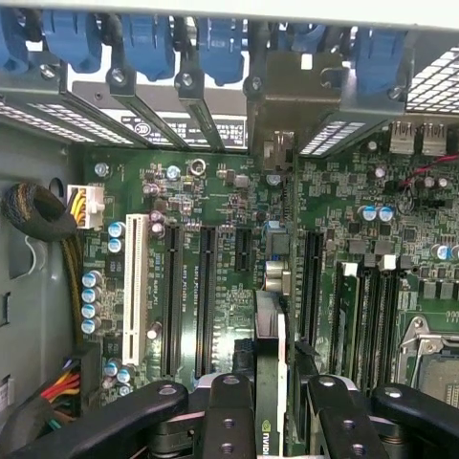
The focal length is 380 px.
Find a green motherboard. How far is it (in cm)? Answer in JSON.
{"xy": [427, 239], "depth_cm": 22.4}
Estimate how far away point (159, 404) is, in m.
0.09
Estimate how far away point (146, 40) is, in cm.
9.5
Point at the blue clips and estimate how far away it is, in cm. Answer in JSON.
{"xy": [150, 43], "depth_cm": 9.5}
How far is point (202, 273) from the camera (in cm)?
22.3
